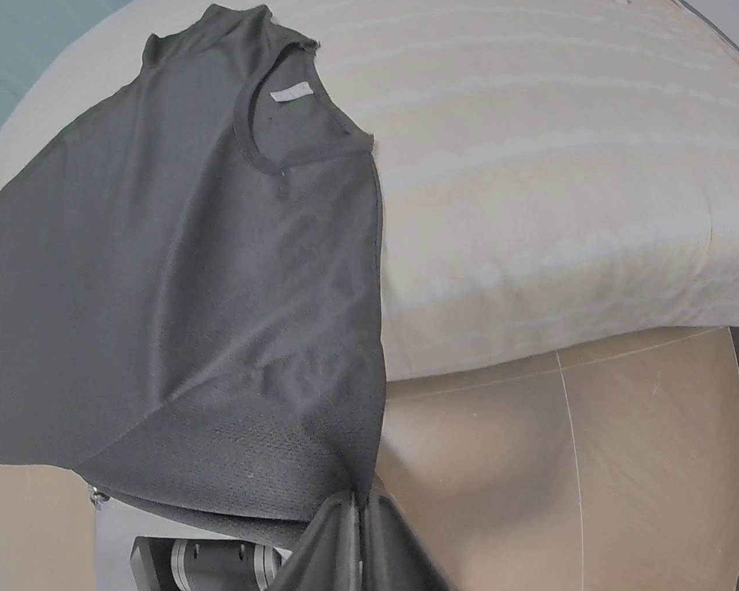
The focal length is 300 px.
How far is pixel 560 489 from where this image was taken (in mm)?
427

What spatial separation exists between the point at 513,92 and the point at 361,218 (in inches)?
6.62

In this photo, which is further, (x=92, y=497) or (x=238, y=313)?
(x=92, y=497)

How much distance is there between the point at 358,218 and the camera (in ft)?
0.554

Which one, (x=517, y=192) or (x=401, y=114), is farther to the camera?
(x=401, y=114)

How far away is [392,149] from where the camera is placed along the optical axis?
0.623ft

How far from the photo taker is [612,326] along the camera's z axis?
0.243 metres

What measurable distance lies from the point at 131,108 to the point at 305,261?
0.330 metres

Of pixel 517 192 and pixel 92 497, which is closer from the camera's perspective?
pixel 517 192

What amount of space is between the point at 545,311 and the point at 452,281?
0.085 meters

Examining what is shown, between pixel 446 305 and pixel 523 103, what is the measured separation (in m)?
0.168

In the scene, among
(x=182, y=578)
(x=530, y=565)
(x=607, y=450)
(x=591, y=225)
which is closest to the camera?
(x=591, y=225)

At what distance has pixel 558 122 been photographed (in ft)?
0.608

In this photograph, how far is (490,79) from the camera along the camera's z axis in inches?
8.25

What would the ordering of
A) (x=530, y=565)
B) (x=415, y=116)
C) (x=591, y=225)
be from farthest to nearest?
(x=530, y=565) → (x=415, y=116) → (x=591, y=225)

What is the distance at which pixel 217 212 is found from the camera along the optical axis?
7.38 inches

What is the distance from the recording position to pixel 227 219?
0.186 m

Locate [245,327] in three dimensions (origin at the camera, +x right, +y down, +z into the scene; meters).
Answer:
(-0.070, 0.017, 0.160)

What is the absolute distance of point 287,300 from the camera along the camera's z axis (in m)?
0.159

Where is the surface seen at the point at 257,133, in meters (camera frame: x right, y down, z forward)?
(-0.083, -0.125, 0.208)

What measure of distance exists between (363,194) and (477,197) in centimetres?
6.7

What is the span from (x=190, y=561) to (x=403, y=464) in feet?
1.248

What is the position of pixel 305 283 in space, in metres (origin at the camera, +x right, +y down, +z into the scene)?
(-0.034, -0.007, 0.159)
